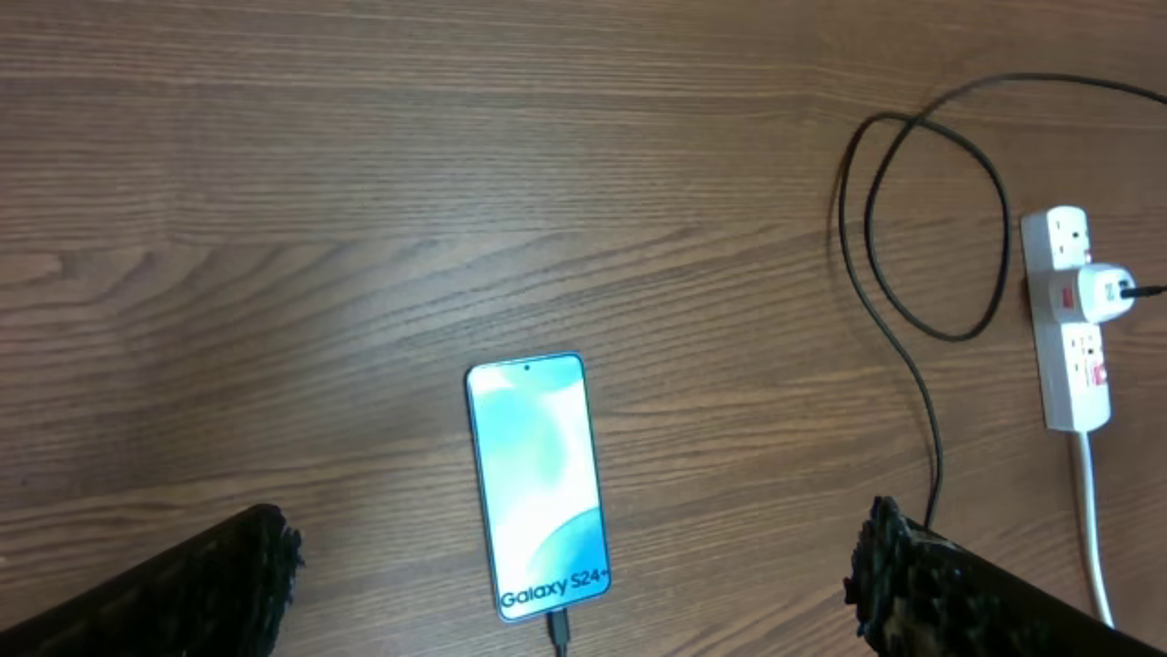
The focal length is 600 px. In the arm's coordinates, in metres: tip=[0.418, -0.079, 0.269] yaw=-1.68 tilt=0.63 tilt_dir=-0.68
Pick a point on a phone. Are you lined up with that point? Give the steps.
Phone: at (529, 393)
Going straight down, the gripper lands at: (412, 412)
Gap right in the picture ≈ 0.068 m
Gap up in the picture ≈ 0.011 m
Picture right, in the arm's axes = (cos(yaw), sin(yaw)) = (cos(-1.68), sin(-1.68)) = (-0.109, -0.994)
Picture up, in the arm's axes = (-sin(yaw), cos(yaw)) = (0.994, -0.109)
Move = gap right · picture right + gap up · picture up = 0.068 · (-0.109, -0.994) + 0.011 · (0.994, -0.109) = (0.004, -0.069) m
Goal = tip + move = (0.418, -0.079) + (0.004, -0.069) = (0.422, -0.148) m
Length of the move = √(0.004² + (-0.069)²) = 0.069 m
Lined up (within 0.02 m)? 0.069 ≥ 0.02, so no
